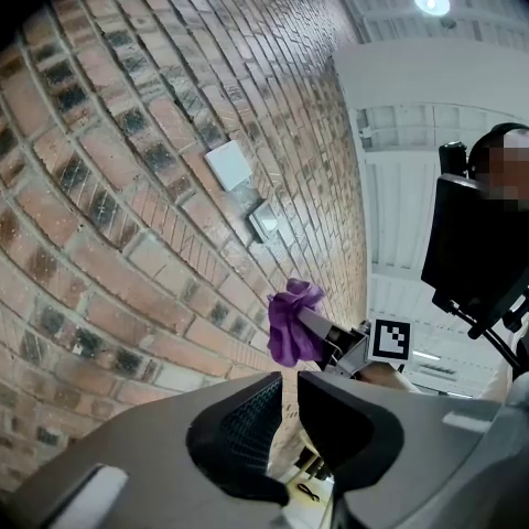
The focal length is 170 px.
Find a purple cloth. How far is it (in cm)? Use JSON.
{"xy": [290, 344], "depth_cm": 27.4}
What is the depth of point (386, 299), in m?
2.57
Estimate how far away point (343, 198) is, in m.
0.85
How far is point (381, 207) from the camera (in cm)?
153.2
